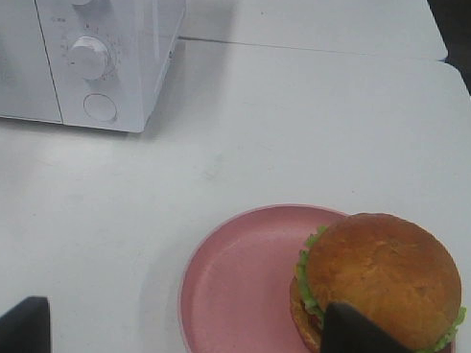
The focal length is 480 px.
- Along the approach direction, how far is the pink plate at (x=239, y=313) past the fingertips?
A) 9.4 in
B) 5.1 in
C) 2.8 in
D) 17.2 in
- A)
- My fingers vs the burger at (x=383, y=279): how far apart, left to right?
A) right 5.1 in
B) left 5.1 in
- A)
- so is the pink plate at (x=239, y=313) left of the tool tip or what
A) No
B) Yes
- A)
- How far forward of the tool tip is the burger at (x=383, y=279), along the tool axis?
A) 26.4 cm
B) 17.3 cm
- B)
